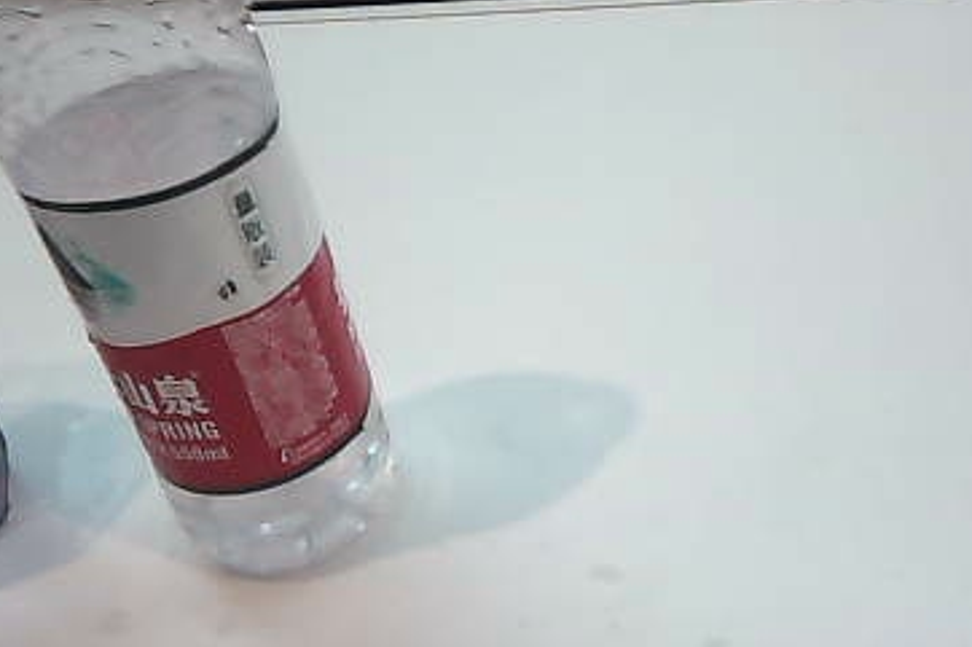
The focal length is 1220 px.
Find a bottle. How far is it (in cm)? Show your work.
Location: (119, 76)
Endpoints: (6, 168), (263, 52)
Span in pixels = sqrt((263 - 6)^2 + (168 - 52)^2) = 282 px
Real span: about 5.9 cm
Distance from the camera = focal length * real span / span in pixels = 1220 * 5.9 / 282 = 25.5 cm
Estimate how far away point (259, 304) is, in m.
0.29
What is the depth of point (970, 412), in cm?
35.2
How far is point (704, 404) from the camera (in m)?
0.37
